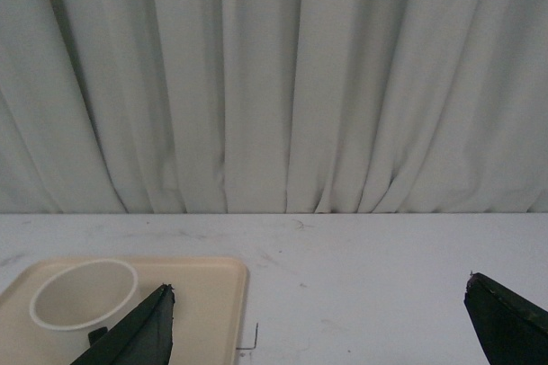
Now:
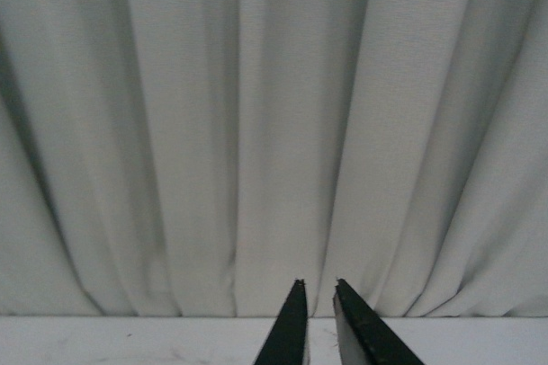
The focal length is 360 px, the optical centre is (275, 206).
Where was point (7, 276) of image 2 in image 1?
[60, 176]
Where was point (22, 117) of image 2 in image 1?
[76, 50]
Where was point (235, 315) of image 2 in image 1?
[226, 210]
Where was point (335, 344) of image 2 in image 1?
on the gripper
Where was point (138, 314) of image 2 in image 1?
[153, 211]
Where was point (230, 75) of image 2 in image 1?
[216, 17]
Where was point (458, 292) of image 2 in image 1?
[389, 187]
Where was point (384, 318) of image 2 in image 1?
[340, 213]
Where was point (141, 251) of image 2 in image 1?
[157, 152]
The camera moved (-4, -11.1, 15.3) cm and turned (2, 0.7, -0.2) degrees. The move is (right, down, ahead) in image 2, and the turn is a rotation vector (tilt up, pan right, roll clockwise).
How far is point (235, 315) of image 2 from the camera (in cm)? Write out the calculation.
Match in image 1: (226, 210)
Lens distortion: small
With the camera's turn undone = (226, 210) rotated by (-2, -0.7, 0.2) degrees = (221, 222)
Shift in y = 222 - 315 = -93 px
Pixels from centre = 222 - 206 = 16 px
Depth = (focal length × move down - pixels from centre × move ahead) / shift = (360 × (-11.1) - 16 × 15.3) / (-93) = (-3996 - 244.8) / (-93) = -4240.8 / (-93) = 45.6 cm
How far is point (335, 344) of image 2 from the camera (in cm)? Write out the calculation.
Match in image 1: it moves with the camera, so can't triangulate
Estimated depth ≈ 7.2 cm
